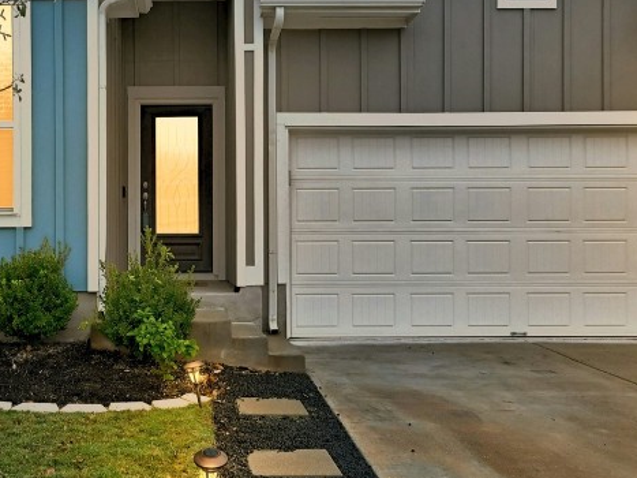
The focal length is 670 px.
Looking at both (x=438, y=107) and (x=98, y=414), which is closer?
(x=98, y=414)

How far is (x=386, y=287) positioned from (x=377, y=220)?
0.70 m

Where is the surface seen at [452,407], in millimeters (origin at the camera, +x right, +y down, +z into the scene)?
(865, 1124, 5000)

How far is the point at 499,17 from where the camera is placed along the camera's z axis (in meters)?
7.17

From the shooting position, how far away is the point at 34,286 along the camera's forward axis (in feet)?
16.8

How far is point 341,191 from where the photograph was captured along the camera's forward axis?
715 cm

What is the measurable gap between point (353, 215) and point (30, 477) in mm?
4614

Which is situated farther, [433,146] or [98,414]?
[433,146]

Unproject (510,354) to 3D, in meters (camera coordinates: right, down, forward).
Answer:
(1.73, 1.03, 6.86)

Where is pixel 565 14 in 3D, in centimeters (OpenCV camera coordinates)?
(252, -239, 728)

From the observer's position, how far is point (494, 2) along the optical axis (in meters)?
7.12

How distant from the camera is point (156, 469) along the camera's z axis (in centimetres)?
338

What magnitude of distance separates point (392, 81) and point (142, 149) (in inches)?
117

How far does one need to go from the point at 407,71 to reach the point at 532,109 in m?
1.39

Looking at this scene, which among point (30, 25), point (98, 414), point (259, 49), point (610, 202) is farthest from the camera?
point (610, 202)

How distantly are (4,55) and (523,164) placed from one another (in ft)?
17.5

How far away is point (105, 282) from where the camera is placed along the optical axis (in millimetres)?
5554

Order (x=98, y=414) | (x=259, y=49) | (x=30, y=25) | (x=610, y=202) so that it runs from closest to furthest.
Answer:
(x=98, y=414) → (x=30, y=25) → (x=259, y=49) → (x=610, y=202)

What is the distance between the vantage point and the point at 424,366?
20.4 ft

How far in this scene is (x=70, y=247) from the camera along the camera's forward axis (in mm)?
5476

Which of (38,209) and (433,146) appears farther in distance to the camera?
(433,146)

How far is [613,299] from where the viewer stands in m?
7.80

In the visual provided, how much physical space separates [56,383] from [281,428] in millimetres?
1658
